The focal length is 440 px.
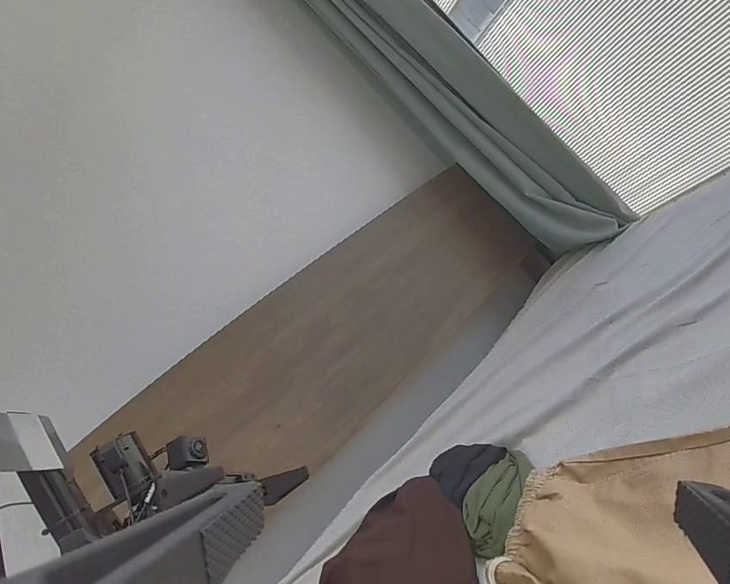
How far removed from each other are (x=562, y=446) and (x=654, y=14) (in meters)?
1.046

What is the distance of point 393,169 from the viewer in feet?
4.548

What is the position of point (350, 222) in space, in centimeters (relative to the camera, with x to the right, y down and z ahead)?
(-4.3, -19.6, 128.2)

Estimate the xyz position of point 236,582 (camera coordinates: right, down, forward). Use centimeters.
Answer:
(-30.0, 62.1, 88.3)

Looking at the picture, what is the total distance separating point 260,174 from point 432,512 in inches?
39.18

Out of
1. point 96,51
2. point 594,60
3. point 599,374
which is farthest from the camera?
point 96,51

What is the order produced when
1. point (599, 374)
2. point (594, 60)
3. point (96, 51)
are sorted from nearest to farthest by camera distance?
point (599, 374), point (594, 60), point (96, 51)

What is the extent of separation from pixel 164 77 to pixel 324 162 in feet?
1.833

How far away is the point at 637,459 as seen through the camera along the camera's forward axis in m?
0.400

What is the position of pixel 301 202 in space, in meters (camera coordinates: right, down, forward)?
(-0.184, -0.249, 1.259)

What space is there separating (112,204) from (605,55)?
1.356m

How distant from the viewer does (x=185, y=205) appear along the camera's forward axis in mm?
1154

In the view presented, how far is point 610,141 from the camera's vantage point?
1.097 meters

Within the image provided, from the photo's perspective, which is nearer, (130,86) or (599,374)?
(599,374)

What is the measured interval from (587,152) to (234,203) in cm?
102.0

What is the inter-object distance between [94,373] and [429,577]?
85.4 centimetres

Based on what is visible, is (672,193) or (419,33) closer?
(672,193)

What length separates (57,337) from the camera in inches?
37.97

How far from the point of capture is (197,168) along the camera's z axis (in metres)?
1.197

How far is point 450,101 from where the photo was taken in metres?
1.247

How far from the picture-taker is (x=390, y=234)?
4.218 feet

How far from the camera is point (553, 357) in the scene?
79.0cm
